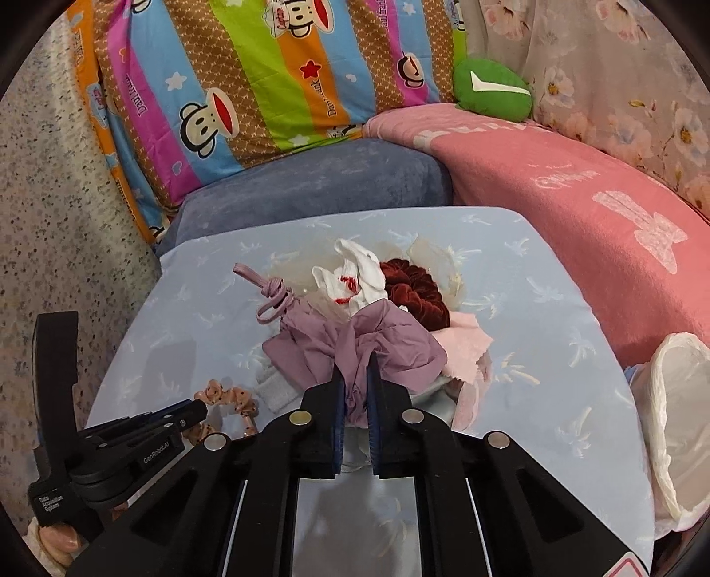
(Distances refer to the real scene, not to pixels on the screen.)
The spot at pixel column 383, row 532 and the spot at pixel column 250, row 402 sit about 15.9 cm from each other.
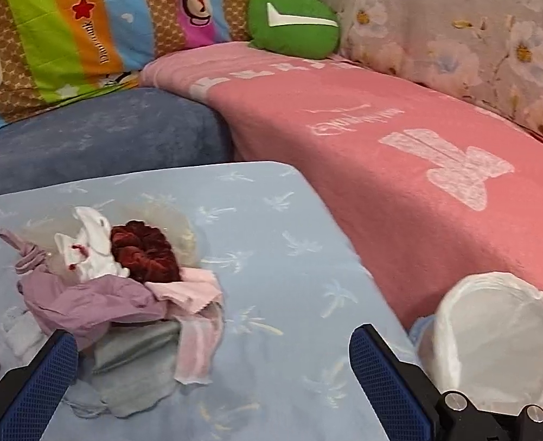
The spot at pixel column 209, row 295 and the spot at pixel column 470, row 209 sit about 36.5 cm from each other.
